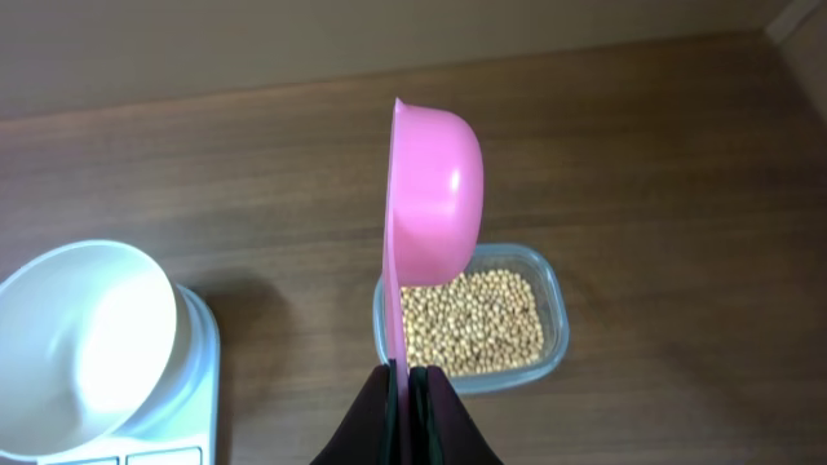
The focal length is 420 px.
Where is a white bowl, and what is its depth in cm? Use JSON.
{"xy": [91, 324], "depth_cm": 39.0}
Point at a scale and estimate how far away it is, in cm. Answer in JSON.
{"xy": [164, 437], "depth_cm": 36.8}
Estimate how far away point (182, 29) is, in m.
0.466
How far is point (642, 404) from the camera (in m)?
0.384
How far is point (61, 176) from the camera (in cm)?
51.1
